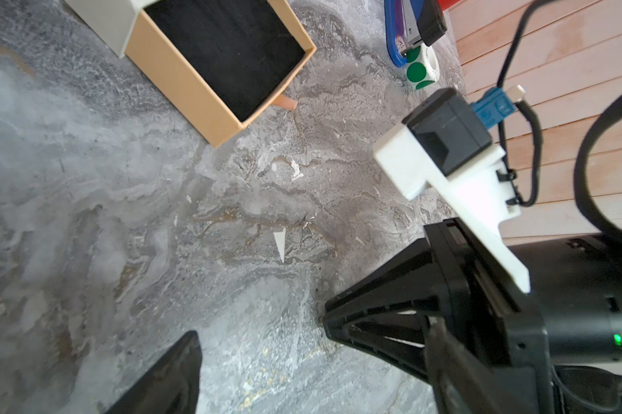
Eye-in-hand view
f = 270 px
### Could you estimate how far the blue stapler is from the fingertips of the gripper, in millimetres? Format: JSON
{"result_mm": 351}

